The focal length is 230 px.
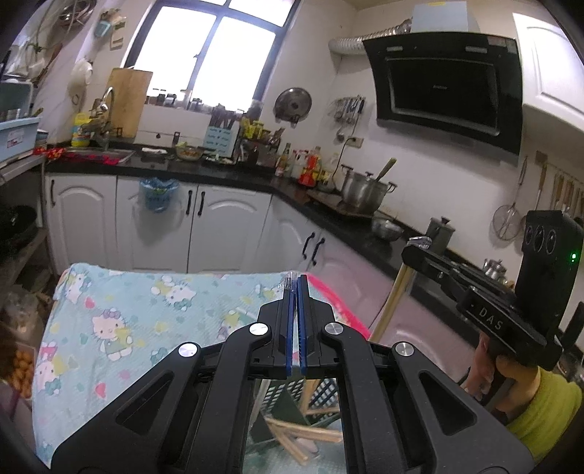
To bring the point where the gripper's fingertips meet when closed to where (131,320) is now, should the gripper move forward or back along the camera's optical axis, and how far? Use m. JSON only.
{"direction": "forward", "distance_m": 0.222}

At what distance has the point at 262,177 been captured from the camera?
4.497 ft

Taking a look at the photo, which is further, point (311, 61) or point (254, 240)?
point (311, 61)

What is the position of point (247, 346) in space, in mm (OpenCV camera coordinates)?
(-14, 38, 67)

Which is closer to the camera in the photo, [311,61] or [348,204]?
[348,204]

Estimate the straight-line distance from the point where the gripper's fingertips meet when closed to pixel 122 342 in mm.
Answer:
399

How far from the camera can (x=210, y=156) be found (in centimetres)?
137.7

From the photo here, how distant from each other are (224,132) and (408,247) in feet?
5.12

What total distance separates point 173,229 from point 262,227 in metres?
0.50

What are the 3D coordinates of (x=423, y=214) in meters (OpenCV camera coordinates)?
(0.715, -0.094, 1.065)

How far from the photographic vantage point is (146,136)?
1.17 m

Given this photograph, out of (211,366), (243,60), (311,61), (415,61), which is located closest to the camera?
(211,366)

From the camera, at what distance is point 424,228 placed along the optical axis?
1.06 m

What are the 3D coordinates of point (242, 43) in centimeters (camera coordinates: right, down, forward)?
(-38.4, -147.0, 125.5)

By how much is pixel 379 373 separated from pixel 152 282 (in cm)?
57.5

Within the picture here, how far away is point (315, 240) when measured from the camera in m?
0.94

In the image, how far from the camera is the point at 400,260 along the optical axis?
677 millimetres

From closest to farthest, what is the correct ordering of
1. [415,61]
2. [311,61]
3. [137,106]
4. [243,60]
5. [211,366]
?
[211,366]
[415,61]
[137,106]
[243,60]
[311,61]

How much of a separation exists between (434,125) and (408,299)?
35.63 inches

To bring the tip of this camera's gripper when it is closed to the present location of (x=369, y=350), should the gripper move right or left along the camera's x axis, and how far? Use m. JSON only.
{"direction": "right", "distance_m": 0.025}

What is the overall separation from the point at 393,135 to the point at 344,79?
0.79 m

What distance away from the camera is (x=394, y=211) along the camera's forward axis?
4.027 ft

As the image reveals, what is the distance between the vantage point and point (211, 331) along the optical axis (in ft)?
1.39

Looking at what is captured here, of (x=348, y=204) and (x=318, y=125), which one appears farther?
(x=318, y=125)

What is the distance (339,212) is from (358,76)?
132.2 cm

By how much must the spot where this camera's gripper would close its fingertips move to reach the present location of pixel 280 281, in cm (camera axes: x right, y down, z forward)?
(-3.5, 11.7, 55.5)

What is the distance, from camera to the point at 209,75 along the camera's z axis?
1.28 meters
